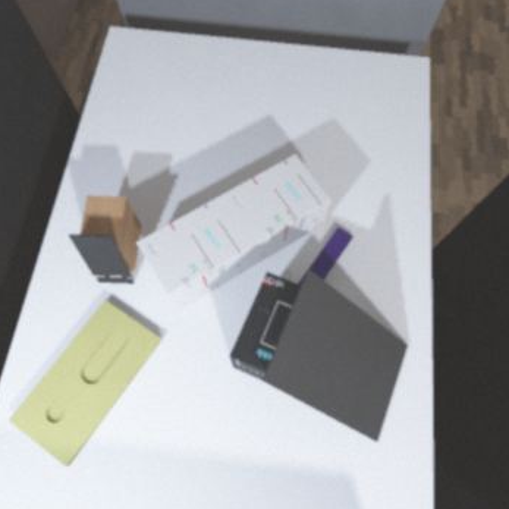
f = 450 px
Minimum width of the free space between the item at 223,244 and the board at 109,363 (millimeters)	43 mm
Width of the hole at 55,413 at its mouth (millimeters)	23 mm
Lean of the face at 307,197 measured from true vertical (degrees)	90°
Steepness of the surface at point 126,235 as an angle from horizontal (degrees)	89°
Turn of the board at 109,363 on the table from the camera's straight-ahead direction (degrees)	33°
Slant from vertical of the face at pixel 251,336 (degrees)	90°
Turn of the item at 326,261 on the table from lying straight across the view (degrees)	55°
